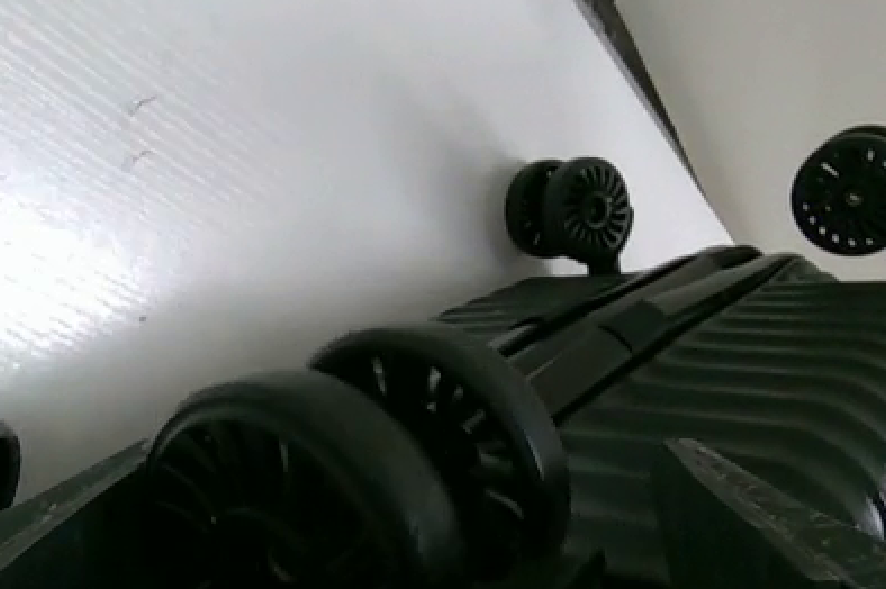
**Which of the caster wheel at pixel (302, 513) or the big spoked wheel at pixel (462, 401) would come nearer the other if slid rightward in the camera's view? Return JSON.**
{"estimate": "the caster wheel"}

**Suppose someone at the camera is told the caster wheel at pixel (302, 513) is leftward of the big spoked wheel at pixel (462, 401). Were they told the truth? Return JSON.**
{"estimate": "yes"}

